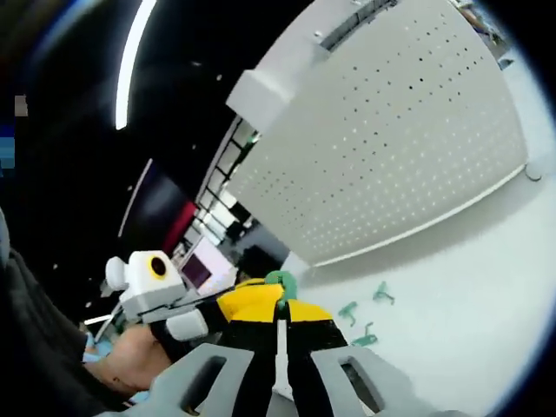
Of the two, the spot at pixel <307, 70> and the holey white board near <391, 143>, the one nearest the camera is the holey white board near <391, 143>.
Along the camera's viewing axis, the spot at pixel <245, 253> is 281.3 centimeters out.
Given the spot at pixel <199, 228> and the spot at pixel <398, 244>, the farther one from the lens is the spot at pixel <199, 228>.
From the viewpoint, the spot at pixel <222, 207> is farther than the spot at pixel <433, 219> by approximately 493.0 centimeters.
